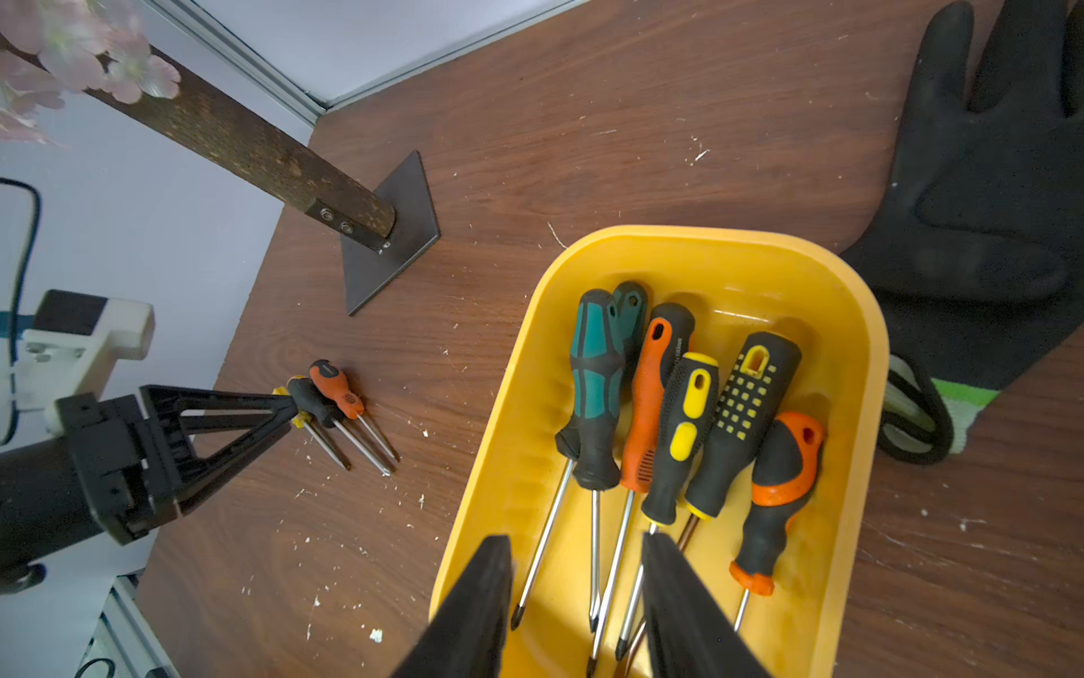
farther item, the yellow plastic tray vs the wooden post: The wooden post
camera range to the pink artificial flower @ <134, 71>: 23.3 centimetres
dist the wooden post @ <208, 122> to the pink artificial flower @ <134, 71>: 5.7 centimetres
